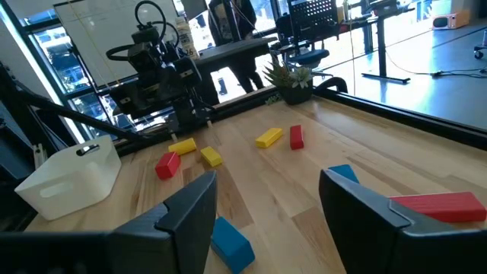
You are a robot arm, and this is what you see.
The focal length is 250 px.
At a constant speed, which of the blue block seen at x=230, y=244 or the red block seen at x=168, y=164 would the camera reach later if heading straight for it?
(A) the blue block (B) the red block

(B)

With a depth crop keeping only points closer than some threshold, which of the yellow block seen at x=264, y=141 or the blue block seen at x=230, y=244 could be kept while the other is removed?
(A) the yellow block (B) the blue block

(B)

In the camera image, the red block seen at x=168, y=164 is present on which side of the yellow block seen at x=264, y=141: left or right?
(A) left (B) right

(A)

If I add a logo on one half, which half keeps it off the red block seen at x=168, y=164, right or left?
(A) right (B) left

(A)

